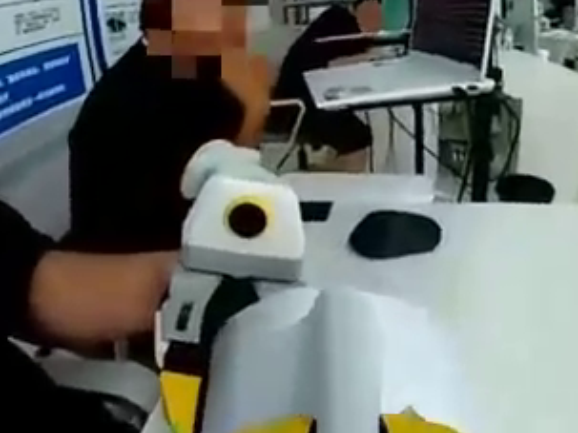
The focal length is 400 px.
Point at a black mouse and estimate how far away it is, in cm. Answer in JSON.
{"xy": [388, 235], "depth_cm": 44.1}
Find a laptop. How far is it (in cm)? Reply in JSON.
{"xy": [447, 58], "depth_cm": 63.2}
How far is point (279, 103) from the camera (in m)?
1.880
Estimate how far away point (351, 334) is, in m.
0.119
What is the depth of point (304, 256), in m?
0.437
